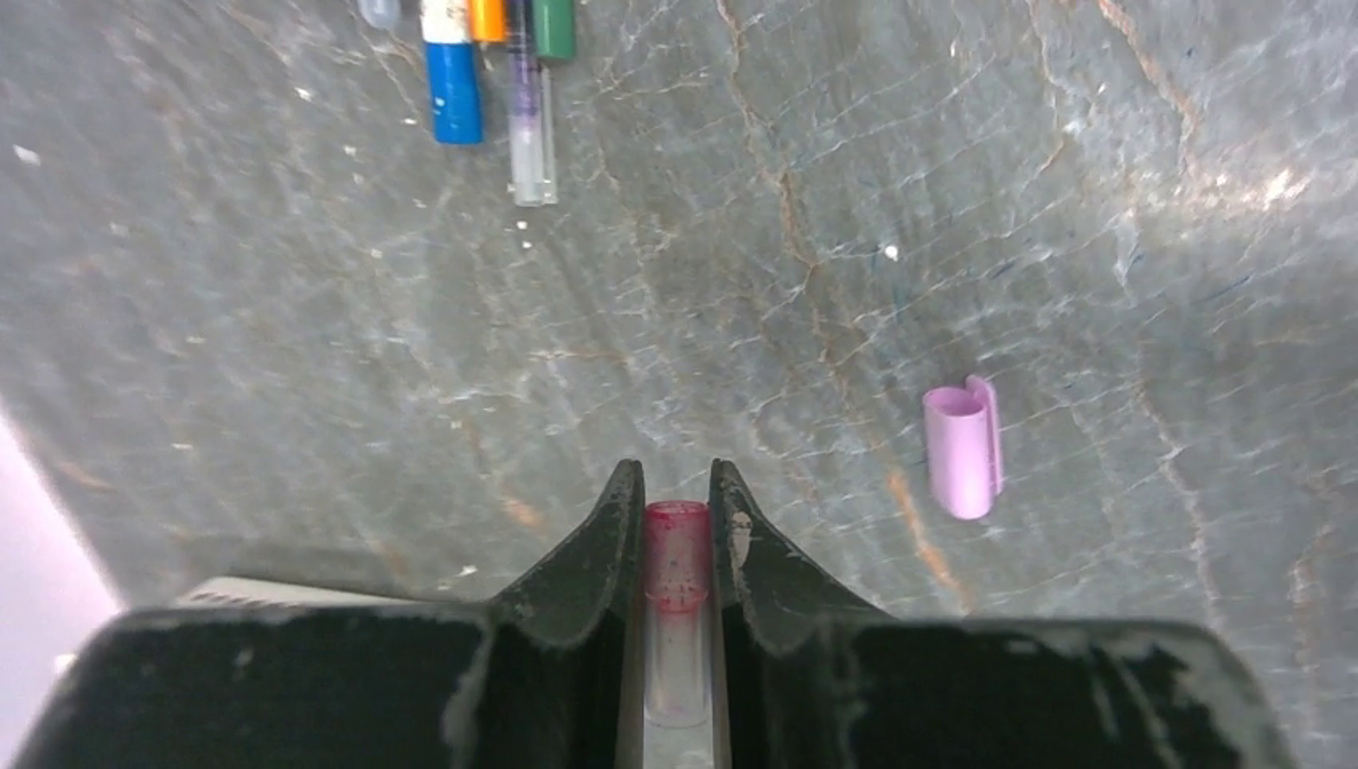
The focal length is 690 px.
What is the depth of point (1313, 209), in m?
0.179
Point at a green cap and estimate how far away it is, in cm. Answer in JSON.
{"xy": [553, 40], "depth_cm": 21.5}
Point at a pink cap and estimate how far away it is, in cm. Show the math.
Location: (960, 409)
Edges: (959, 387), (968, 518)
Apparent size = √((968 - 959)² + (518 - 387)²) = 131 px
Actual size ≈ 4.2 cm
Distance from the camera = focal length × actual size / apparent size = 690 × 4.2 / 131 = 22.1 cm
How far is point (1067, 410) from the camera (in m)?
0.220
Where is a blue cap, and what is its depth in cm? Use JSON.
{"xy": [455, 96], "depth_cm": 22.1}
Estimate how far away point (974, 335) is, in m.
0.220
